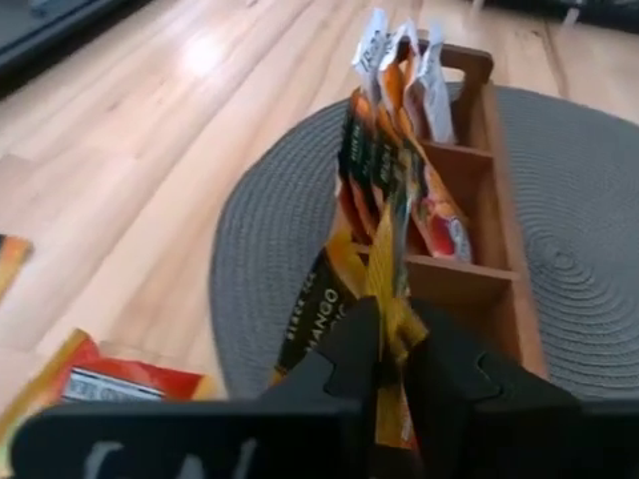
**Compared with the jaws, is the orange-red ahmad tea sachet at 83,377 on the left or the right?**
left

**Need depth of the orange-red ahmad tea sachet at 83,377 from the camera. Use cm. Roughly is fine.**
15 cm

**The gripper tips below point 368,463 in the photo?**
no

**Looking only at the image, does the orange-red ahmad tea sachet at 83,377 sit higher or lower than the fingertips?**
lower

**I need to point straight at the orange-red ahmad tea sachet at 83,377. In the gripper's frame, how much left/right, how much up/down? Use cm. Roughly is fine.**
left by 11 cm; down by 4 cm

